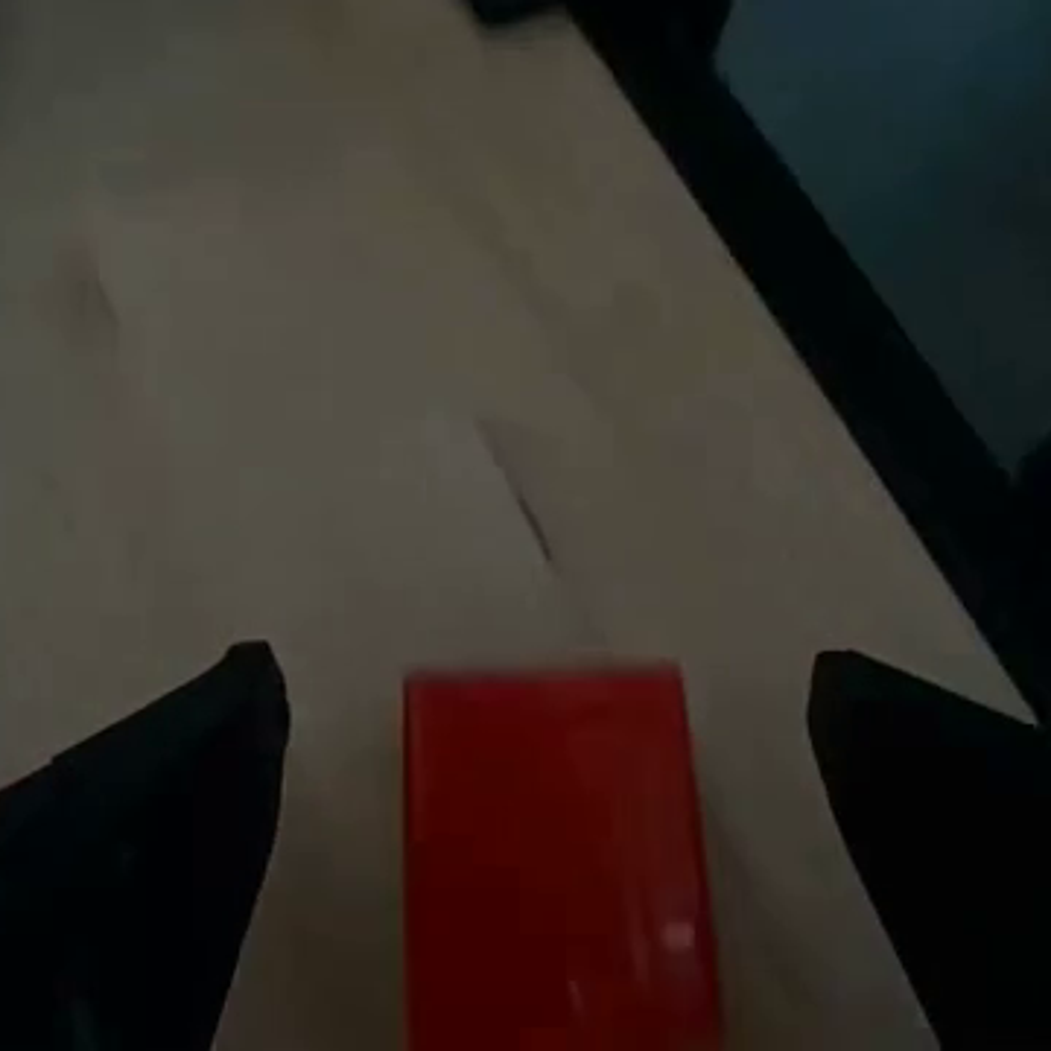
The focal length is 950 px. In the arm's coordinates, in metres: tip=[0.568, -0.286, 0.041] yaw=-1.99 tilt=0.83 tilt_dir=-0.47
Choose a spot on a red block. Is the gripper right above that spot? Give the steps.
Red block: pixel (556, 848)
Going straight down, the gripper lands at: (567, 699)
Offset right in the picture ≈ -0.003 m
Offset up in the picture ≈ -0.019 m
Picture right, in the arm's axes = (cos(yaw), sin(yaw)) = (cos(-1.99), sin(-1.99)) = (-0.407, -0.913)
Picture up, in the arm's axes = (-sin(yaw), cos(yaw)) = (0.913, -0.407)
Move = offset right × picture right + offset up × picture up = -0.003 × (-0.407, -0.913) + (-0.019) × (0.913, -0.407) = (-0.016, 0.010) m
Target = tip + move = (0.568, -0.286) + (-0.016, 0.010) = (0.552, -0.276) m
Length of the move = √((-0.016)² + 0.010²) = 0.019 m
Lined up (within 0.02 m)? 0.019 < 0.02, so yes
